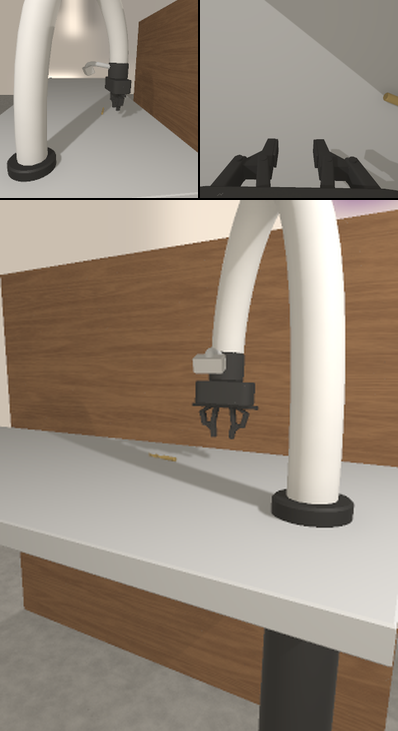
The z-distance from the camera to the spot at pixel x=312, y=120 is 186mm.
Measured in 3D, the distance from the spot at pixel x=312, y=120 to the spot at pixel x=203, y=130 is 111mm.
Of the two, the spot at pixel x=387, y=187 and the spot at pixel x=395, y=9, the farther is the spot at pixel x=387, y=187.
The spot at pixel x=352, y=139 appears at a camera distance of 197mm.
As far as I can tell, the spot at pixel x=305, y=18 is 148mm from the camera.
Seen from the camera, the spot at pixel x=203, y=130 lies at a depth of 187mm.
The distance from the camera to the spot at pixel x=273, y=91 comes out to 172mm.
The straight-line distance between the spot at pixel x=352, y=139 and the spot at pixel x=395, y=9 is 126mm.
